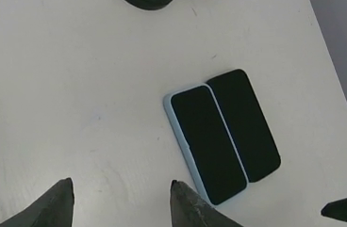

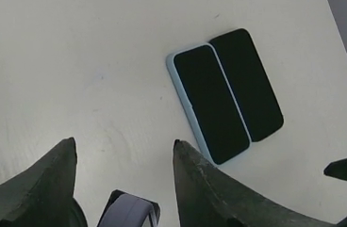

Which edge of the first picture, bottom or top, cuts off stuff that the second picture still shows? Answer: Bottom
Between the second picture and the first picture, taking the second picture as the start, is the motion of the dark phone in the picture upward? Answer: No
